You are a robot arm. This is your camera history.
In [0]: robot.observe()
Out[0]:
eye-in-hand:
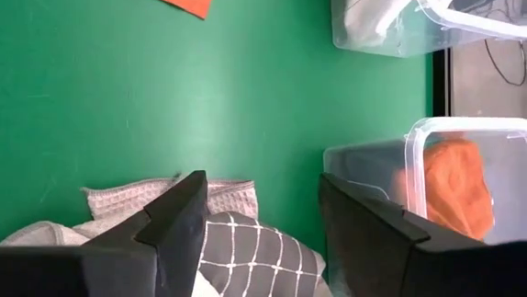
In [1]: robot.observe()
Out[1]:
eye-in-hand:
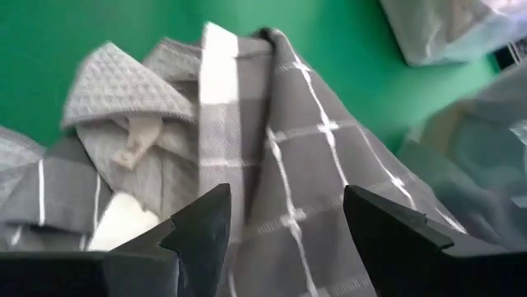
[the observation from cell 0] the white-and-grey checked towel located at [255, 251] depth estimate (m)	0.280
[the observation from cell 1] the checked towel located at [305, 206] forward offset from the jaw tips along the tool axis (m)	0.006
